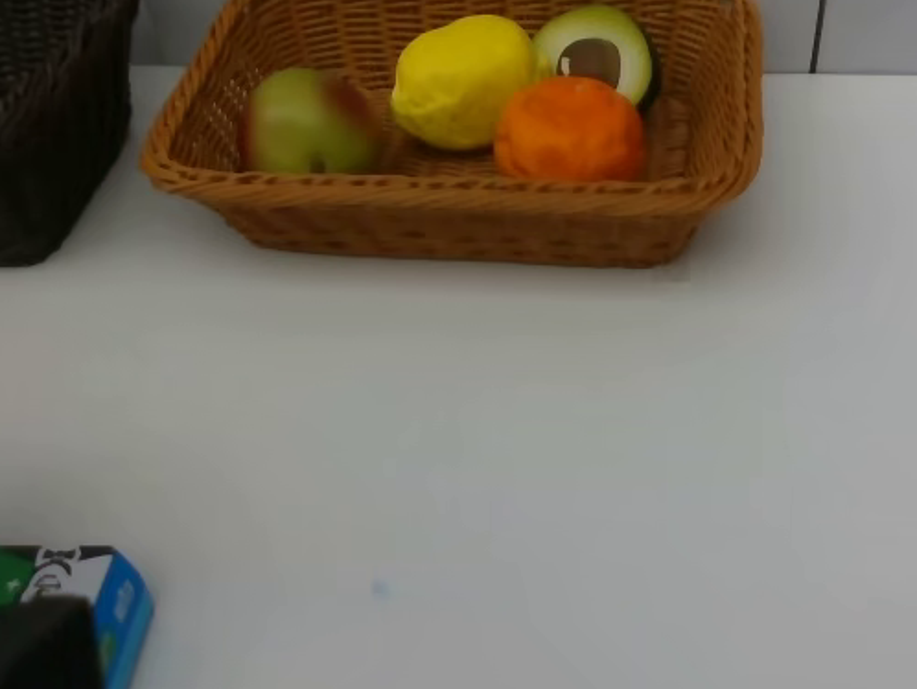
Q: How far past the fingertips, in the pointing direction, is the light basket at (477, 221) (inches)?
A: about 16.2 in
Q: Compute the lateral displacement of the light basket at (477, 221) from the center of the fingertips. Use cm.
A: left by 1.9 cm
